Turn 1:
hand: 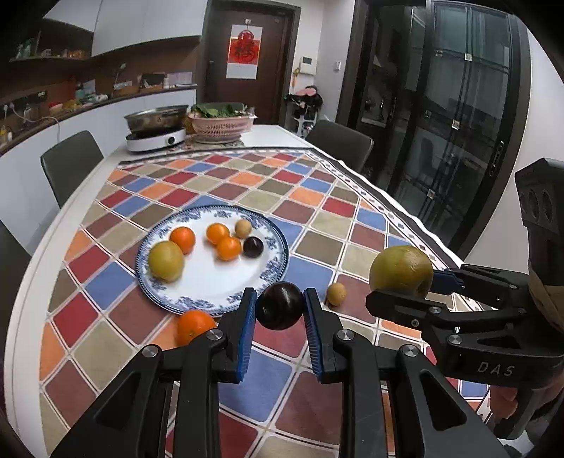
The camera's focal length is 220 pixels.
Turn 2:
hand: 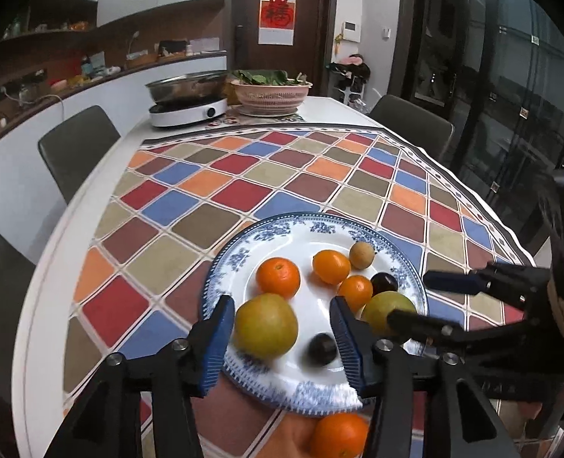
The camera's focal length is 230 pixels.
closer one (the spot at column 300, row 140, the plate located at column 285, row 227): plate located at column 285, row 227
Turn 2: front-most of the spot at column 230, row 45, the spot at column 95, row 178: spot at column 95, row 178
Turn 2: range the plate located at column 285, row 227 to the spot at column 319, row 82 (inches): 88.7
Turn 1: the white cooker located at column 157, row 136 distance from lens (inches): 23.7
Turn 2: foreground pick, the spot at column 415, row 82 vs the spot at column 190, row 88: spot at column 190, row 88
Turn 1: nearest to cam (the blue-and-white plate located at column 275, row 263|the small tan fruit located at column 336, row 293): small tan fruit
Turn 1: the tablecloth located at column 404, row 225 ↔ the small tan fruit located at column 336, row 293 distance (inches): 12.1
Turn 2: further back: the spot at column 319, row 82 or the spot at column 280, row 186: spot at column 319, row 82
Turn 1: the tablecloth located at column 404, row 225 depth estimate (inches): 17.2
